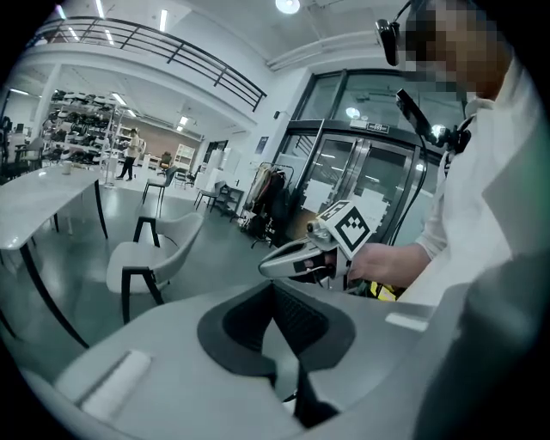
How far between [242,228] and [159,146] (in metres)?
5.200

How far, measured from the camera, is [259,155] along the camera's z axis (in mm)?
2794

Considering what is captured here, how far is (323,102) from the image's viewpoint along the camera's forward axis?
89.47 inches

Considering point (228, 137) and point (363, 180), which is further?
point (228, 137)

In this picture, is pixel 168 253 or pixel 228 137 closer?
pixel 168 253

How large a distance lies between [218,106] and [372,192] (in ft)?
11.485

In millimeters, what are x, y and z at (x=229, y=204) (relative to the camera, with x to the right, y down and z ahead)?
(-1093, -336, 3185)

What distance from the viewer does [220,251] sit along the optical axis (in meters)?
1.715

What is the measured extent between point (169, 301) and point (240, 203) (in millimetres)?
2499

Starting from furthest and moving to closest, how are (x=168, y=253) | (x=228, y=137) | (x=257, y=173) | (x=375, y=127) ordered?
(x=228, y=137)
(x=257, y=173)
(x=375, y=127)
(x=168, y=253)

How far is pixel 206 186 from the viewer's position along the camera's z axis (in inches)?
137.23

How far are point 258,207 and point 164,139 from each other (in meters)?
5.023

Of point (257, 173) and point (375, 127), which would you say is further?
point (257, 173)

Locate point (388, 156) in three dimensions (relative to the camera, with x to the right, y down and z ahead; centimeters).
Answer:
(165.8, -87.7, 142.1)

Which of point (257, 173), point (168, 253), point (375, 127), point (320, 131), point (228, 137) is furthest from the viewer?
point (228, 137)

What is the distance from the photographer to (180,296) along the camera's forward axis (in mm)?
859

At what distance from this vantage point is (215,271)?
1.322 meters

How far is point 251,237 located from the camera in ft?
8.300

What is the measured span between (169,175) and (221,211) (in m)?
1.501

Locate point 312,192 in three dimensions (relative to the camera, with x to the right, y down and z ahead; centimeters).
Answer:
(68.1, -44.2, 219.5)

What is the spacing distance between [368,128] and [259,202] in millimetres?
2126

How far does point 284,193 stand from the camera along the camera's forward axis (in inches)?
79.39

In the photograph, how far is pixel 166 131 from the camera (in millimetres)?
3749
